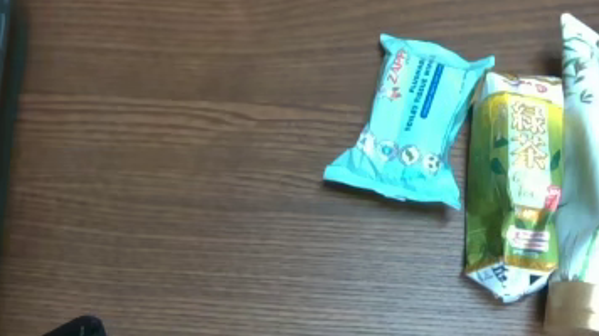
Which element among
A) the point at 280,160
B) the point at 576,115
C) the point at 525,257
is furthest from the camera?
the point at 280,160

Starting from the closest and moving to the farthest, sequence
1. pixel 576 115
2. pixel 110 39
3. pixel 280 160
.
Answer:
pixel 576 115, pixel 280 160, pixel 110 39

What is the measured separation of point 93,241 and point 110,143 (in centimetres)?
6.8

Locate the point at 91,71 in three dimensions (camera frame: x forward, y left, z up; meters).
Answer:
(0.421, 0.147, 0.070)

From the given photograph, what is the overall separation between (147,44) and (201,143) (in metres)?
0.095

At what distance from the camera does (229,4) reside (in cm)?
43.2

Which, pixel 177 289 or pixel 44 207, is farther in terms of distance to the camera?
pixel 44 207

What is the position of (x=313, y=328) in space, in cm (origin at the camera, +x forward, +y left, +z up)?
(33.2, -0.9, -9.6)

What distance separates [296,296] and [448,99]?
15.7cm

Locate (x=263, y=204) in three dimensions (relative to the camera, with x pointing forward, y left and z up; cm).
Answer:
(36.6, 2.2, -2.4)

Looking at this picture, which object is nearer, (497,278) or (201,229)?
(497,278)

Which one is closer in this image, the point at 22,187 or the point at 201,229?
the point at 201,229

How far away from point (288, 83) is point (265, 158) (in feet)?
0.199

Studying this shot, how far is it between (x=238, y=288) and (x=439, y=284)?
0.408ft

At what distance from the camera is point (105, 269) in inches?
14.26

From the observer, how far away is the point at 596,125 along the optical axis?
30.8 cm

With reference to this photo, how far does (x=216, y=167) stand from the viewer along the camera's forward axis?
380 mm

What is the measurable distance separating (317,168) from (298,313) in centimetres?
9.5

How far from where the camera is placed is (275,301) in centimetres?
34.1

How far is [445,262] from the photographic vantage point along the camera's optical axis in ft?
1.104

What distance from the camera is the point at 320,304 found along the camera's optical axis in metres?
0.337

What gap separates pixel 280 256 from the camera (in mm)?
351

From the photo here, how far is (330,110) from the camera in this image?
1.269ft
